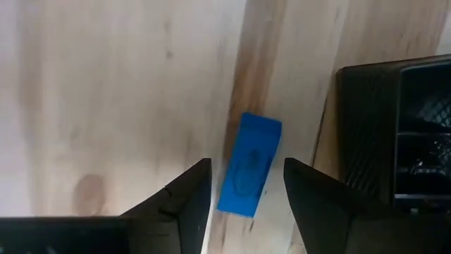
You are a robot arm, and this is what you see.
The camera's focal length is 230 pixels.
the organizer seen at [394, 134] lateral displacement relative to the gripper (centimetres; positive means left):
-4.2
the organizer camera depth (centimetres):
7.2
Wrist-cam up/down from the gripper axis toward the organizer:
up
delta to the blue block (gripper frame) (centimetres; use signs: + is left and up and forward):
(0.2, 0.3, -0.3)
